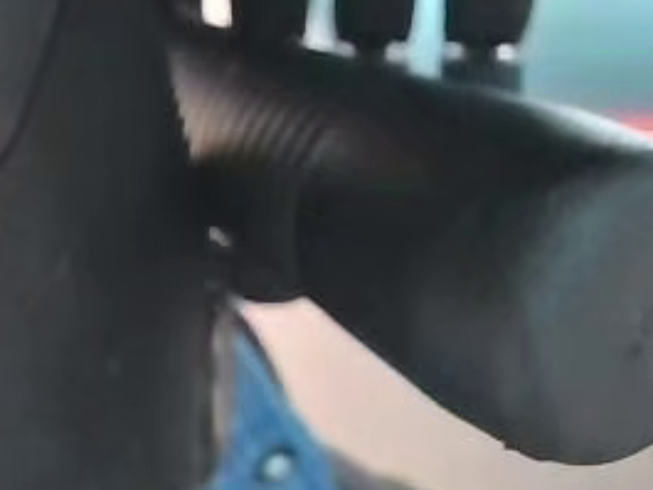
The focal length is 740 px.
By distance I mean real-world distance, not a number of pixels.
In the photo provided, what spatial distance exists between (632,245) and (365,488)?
14.4cm

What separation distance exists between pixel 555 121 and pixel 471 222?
15 millimetres

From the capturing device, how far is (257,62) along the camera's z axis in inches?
3.81

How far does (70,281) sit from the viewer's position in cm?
6.9

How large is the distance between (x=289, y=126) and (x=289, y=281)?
0.060 feet

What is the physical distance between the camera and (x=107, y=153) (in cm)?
6.8

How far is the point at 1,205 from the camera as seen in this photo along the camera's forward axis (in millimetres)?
63

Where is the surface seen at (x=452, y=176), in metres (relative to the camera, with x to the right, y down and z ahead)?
(0.012, -0.007, 0.073)

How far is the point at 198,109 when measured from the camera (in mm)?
96

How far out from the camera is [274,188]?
8.6cm

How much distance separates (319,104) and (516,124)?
23 mm

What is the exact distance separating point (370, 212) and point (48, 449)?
40 mm

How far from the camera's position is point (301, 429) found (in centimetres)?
18.6

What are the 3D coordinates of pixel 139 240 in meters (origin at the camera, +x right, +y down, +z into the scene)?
(-0.019, -0.001, 0.073)

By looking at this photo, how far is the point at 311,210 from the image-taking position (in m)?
0.08

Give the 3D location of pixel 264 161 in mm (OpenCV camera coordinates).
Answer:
(-7, -10, 87)

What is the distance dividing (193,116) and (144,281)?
0.03m

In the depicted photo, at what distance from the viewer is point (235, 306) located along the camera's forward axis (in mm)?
96
